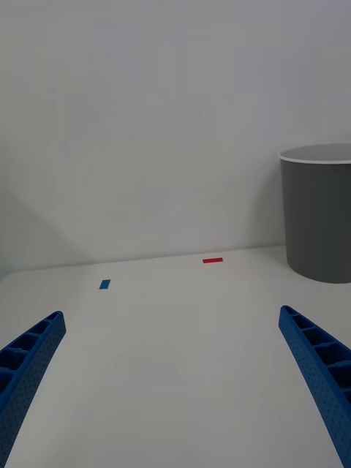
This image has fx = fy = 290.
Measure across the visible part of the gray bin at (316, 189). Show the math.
Physical span ≈ 27.4 cm
Opposite edges: (315, 145), (315, 278)
Apparent span = 278 - 145 = 133 px
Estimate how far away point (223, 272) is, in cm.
61.7
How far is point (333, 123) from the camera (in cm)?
58.0
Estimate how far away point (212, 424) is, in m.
0.320
